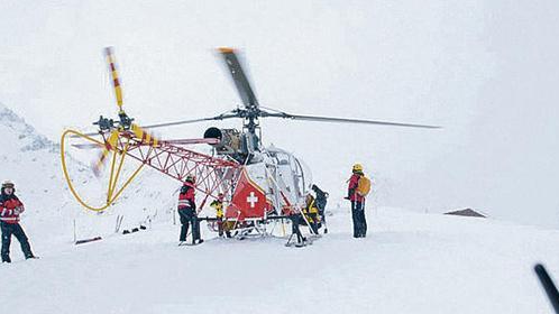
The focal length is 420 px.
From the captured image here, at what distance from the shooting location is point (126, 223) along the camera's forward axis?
113 ft

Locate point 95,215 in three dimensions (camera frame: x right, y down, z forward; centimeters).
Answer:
(-1592, 539, 3931)

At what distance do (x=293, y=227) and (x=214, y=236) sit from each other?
430cm

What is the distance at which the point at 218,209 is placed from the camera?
1106 cm

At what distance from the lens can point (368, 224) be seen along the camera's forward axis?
13.5 m

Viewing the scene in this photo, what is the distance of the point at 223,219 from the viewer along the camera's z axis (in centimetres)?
1058

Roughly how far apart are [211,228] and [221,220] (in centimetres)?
74

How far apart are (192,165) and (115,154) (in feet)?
9.05

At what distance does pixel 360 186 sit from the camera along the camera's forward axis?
33.1 ft

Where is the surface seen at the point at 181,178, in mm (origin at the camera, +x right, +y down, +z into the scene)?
(-2318, 576, 10584)

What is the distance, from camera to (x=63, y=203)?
50264 mm

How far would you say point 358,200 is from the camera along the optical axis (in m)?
10.0

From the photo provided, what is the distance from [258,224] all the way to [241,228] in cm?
43

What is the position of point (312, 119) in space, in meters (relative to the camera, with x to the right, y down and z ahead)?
(0.83, -0.86, 10.12)

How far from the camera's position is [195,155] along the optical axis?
34.6ft

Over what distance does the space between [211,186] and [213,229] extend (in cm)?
112

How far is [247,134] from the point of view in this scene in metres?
10.7
